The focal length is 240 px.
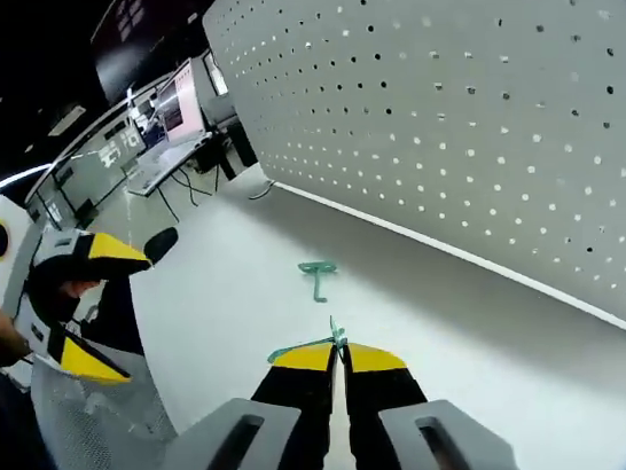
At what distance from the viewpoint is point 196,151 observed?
59.8cm

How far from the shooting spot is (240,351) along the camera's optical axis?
0.239 m

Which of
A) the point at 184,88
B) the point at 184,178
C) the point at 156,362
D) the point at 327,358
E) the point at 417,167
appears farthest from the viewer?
the point at 184,178

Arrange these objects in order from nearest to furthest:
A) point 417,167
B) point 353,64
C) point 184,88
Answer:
point 353,64 < point 417,167 < point 184,88

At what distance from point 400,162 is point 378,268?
0.119m

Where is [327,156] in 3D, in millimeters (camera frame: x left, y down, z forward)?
(-17, -100, 297)

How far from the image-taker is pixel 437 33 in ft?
0.344

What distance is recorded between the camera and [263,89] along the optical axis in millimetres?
294

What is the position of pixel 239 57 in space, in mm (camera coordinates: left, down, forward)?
(118, -263, 280)

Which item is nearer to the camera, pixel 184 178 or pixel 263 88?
pixel 263 88

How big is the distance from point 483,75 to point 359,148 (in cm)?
15.6

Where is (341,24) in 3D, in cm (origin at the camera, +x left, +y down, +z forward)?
(-1.9, -18.1, 14.9)

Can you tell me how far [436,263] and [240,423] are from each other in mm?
247

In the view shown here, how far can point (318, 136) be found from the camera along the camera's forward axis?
284 mm

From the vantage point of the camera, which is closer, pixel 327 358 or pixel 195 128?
pixel 327 358

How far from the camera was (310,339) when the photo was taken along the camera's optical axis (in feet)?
0.744

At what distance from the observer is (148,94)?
12.768ft

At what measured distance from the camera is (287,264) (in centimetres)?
31.3

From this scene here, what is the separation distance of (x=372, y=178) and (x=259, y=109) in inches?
8.37

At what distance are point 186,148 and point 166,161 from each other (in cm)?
8.2

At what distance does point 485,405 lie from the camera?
12.1 centimetres

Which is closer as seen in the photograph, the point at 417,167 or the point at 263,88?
the point at 417,167

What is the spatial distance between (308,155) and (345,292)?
192 mm
